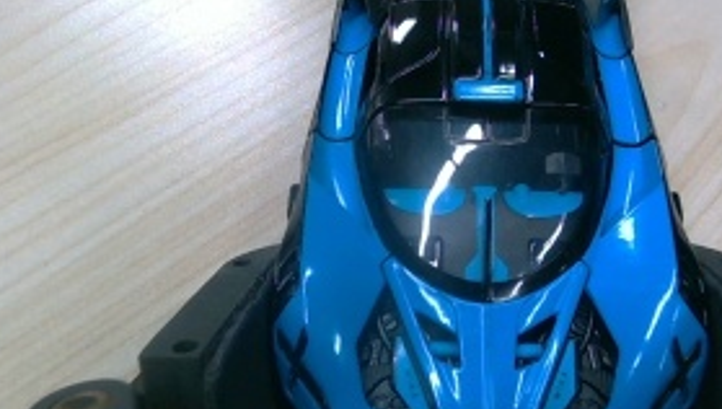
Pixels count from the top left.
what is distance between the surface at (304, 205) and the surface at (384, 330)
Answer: 23 mm
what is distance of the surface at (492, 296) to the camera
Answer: 75 mm
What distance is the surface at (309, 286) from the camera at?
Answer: 80 mm
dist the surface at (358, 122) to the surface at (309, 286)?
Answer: 28 mm
